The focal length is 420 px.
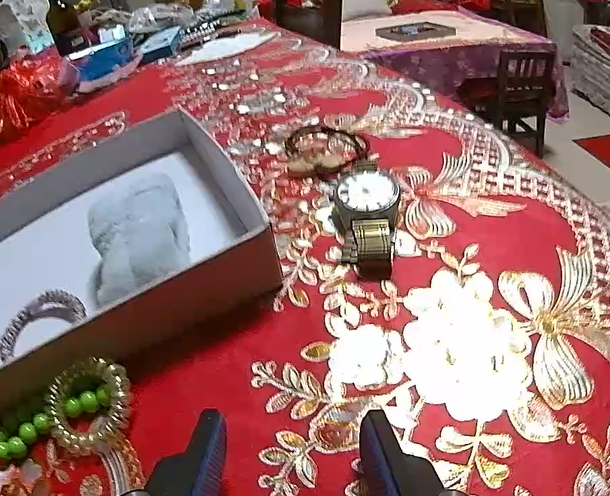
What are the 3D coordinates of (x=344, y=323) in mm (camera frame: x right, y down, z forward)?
(17, 31, 170)

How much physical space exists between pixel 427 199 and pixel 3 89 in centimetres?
77.5

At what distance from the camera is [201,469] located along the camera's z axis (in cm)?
8.4

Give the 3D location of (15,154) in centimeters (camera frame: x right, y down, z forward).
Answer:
(-43.4, -16.2, 51.5)

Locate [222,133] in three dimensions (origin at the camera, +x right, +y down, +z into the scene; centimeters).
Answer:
(-6.9, -10.0, 34.7)

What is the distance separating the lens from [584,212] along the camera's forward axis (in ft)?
0.656

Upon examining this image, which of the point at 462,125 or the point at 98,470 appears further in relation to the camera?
the point at 462,125

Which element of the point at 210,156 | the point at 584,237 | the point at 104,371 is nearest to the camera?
the point at 104,371

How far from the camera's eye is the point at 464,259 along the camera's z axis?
0.612 ft

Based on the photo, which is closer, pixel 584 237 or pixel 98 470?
pixel 98 470

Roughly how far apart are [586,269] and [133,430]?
8.56 inches

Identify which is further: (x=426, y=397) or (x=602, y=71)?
(x=602, y=71)

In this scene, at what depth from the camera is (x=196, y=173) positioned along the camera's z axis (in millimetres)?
293

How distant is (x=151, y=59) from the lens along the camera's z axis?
2.399 feet

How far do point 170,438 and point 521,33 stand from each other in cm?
233.1

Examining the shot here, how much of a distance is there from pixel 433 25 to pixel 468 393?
2.218 m

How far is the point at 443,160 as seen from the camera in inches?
10.07

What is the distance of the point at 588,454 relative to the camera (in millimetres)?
107

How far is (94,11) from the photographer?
53.91 inches

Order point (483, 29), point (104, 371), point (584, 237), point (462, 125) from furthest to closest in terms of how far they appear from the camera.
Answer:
point (483, 29) > point (462, 125) > point (584, 237) > point (104, 371)

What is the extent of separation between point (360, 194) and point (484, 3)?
10.322ft

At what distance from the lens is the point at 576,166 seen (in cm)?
156.0

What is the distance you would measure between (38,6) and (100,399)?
1.178 metres
